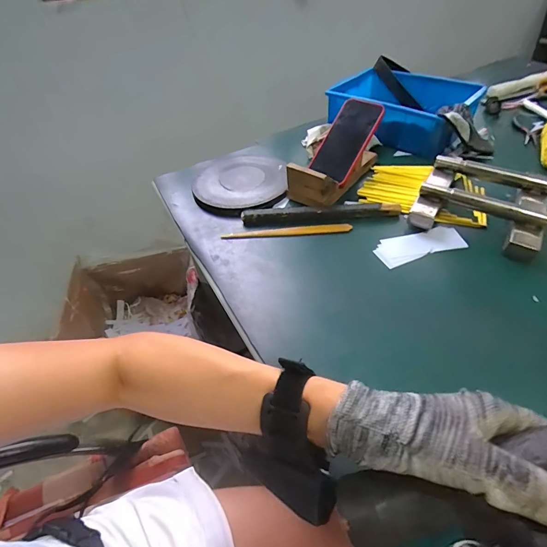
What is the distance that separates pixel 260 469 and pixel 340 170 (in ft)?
1.611

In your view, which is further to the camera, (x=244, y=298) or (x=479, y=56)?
(x=479, y=56)

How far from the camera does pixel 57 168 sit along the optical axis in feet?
2.746

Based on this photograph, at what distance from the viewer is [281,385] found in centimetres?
25.2

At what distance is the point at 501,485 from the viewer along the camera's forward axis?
7.12 inches

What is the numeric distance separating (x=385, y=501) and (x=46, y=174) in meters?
0.930

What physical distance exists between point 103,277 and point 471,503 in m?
1.046

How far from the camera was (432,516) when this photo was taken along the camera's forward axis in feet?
0.674

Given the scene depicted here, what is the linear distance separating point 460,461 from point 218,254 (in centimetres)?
42.8

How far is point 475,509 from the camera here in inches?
7.86

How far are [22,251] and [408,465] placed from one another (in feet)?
3.277

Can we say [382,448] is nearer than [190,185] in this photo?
Yes

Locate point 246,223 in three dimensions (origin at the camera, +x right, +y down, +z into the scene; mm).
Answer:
(-46, -85, 599)

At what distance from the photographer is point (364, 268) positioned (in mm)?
499

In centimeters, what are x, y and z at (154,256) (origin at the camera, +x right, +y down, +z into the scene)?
(-34.7, -5.1, 102.0)

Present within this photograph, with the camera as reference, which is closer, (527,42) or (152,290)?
(152,290)

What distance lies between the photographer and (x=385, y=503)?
213 mm

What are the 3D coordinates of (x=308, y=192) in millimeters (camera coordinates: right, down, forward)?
(59, -138, 590)

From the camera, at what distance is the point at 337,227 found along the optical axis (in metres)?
0.567

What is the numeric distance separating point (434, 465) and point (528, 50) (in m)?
1.979

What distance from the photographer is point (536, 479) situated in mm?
180

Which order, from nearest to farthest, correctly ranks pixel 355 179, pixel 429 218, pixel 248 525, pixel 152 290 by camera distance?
pixel 248 525
pixel 429 218
pixel 355 179
pixel 152 290

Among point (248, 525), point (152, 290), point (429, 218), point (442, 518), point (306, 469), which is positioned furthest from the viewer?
point (152, 290)
